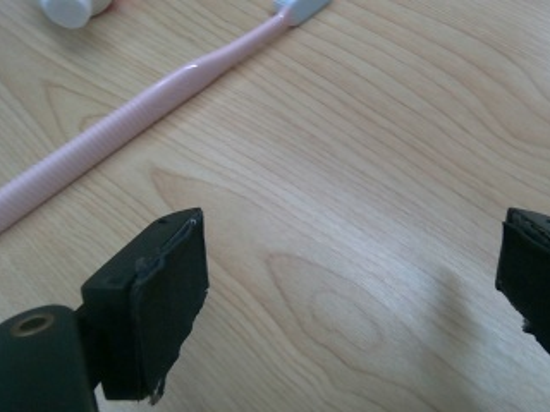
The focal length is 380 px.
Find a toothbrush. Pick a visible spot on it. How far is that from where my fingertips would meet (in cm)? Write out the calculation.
Where the fingertips would meet: at (348, 227), depth ≈ 11.2 cm
Toothbrush: at (7, 205), depth ≈ 13.5 cm
Ahead = object depth − fingertip depth = 13.5 − 11.2 = 2.3 cm
Right of the fingertips ≈ -12.2 cm
Down from the fingertips ≈ -0.7 cm
Straight-line distance = √(ahead² + right² + down²) = √(2.3² + (-12.2)² + (-0.7)²) = 12.4 cm
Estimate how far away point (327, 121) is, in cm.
15.1
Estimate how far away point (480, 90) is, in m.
0.15
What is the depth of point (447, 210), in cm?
13.3
